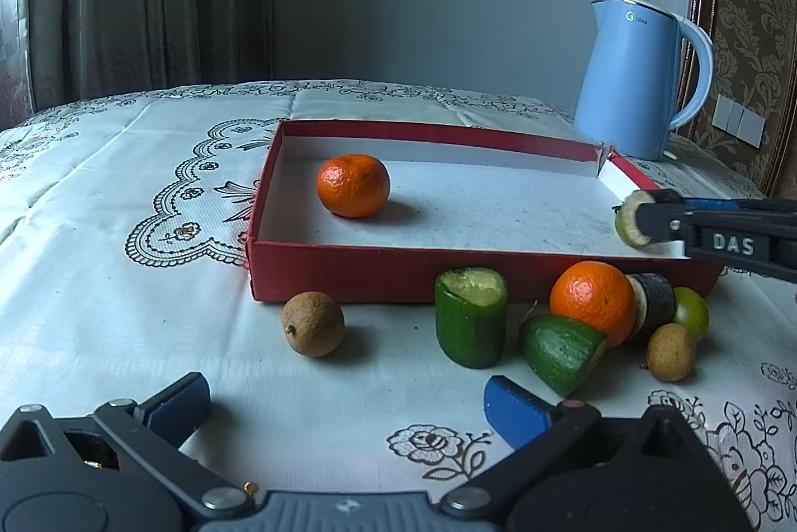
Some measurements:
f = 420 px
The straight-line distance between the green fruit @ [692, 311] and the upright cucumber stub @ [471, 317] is 13 centimetres.
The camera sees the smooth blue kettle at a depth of 42 centimetres.
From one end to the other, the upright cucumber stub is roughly 4 centimetres.
